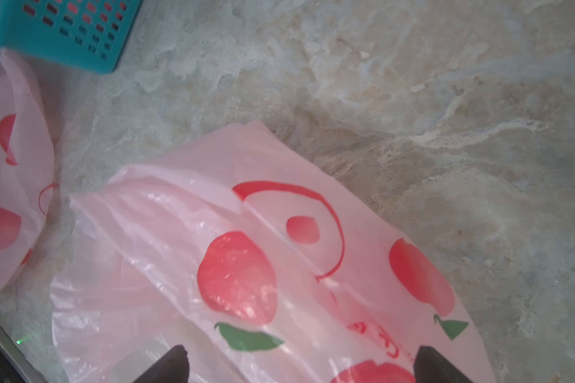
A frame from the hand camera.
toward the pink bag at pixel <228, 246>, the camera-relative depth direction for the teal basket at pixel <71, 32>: closer
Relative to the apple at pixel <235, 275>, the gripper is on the right.
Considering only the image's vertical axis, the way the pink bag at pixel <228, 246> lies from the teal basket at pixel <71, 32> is down.
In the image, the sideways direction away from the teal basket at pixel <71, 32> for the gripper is right.
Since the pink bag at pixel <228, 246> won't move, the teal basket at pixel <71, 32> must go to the right in the image to meet it.
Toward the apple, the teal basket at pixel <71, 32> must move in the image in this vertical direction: down.
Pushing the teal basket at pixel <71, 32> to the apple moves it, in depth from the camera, closer
